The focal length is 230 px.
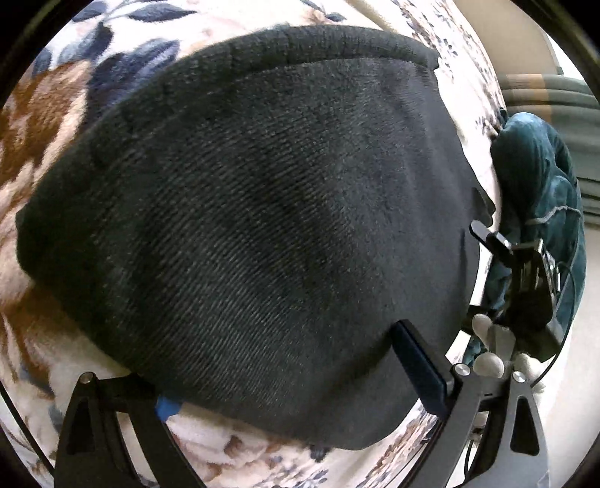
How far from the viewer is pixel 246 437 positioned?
0.330 ft

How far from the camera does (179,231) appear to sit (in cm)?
6.7

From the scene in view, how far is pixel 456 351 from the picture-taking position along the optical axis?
34.1 cm

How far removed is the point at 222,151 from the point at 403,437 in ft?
1.579

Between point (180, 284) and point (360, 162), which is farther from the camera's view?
point (360, 162)

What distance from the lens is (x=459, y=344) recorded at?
0.341m

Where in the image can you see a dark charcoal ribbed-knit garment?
[262, 210]

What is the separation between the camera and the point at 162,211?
0.205ft

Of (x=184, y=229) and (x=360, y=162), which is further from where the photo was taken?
(x=360, y=162)

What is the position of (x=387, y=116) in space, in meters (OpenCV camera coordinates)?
(0.055, -0.091, 0.123)

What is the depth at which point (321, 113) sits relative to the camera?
0.090 metres

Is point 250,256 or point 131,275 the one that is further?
point 250,256

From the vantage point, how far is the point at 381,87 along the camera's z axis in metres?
0.117

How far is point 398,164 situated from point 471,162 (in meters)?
0.234

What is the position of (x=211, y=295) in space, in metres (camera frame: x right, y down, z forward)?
(-0.033, 0.014, 0.077)

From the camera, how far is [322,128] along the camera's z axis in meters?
0.092

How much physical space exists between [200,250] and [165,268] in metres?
0.014

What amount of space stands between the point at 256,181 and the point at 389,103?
0.378ft

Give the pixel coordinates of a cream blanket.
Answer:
(232,454)
